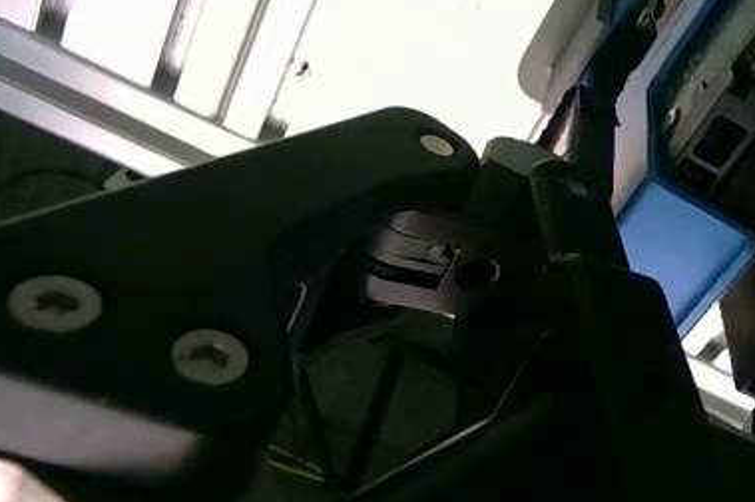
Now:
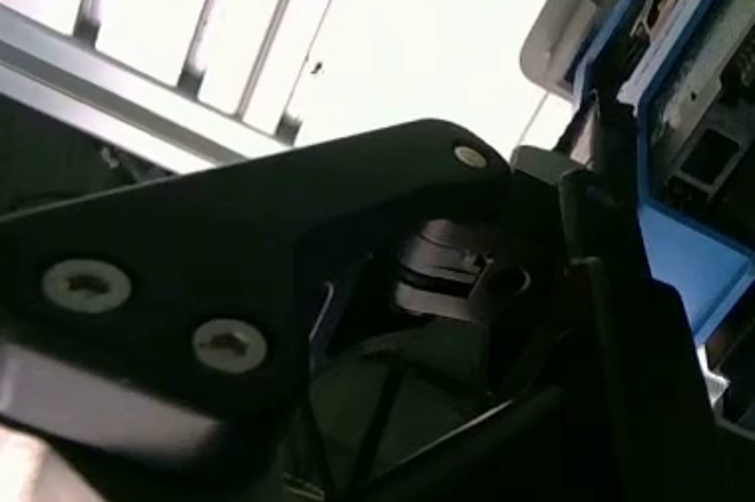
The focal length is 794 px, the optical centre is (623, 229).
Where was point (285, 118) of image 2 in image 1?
[270, 121]
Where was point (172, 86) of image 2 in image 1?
[145, 86]
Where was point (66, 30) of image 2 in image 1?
[29, 25]
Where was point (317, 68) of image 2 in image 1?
[303, 69]
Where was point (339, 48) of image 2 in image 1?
[328, 48]
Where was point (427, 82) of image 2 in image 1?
[420, 88]
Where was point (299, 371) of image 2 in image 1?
on the gripper
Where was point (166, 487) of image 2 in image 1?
on the gripper
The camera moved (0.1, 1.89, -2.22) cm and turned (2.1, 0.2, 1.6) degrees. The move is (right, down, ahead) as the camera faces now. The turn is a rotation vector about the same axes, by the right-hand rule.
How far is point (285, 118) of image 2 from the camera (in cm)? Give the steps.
In image 1: (270, 121)
Lens distortion: small
Corrected for the turn = (270, 121) rotated by (-2.1, -0.2, -1.6) degrees = (266, 160)
Disparity in y = 160 − 118 = 42 px
Pixels from centre = 160 − 229 = -69 px
Depth = (focal length × move down − pixels from centre × move ahead) / disparity = (794 × 1.89 − (-69) × (-2.22)) / 42 = (1500.66 − 153.18) / 42 = 1347.48 / 42 = 32.1 cm
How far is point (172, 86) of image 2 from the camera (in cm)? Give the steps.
In image 1: (145, 86)
Lens distortion: small
Corrected for the turn = (145, 86) rotated by (-2.1, -0.2, -1.6) degrees = (141, 129)
Disparity in y = 129 − 86 = 43 px
Pixels from centre = 129 − 229 = -100 px
Depth = (focal length × move down − pixels from centre × move ahead) / disparity = (794 × 1.89 − (-100) × (-2.22)) / 43 = (1500.66 − 222) / 43 = 1278.66 / 43 = 29.7 cm
